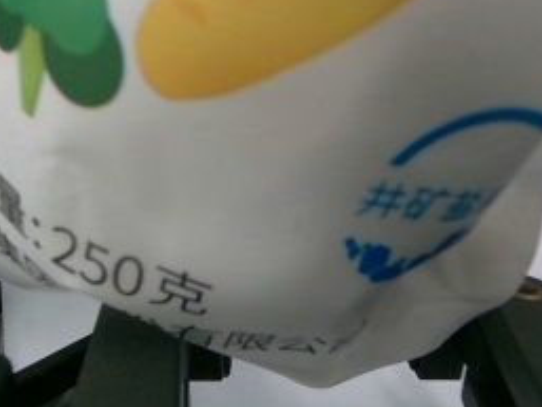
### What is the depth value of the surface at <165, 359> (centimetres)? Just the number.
6.2

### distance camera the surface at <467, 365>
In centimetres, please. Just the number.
7.3

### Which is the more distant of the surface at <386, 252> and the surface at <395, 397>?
surface at <395, 397>

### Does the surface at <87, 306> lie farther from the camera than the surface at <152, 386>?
yes

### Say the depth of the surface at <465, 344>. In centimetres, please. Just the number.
7.3

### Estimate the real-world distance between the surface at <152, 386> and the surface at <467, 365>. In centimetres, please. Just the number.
4.8

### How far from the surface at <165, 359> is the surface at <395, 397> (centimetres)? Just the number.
9.1

